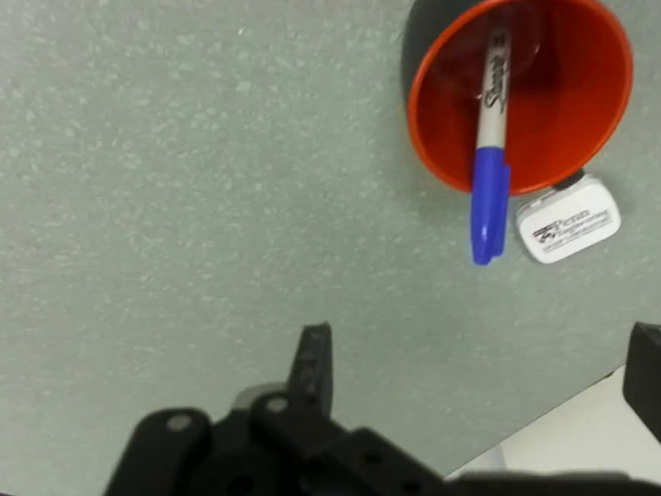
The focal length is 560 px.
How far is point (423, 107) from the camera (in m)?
0.251
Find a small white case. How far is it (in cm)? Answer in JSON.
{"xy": [569, 220], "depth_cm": 35.7}
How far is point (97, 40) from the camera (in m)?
0.278
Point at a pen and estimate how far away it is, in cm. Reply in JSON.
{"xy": [491, 145], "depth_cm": 24.1}
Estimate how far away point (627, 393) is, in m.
0.158
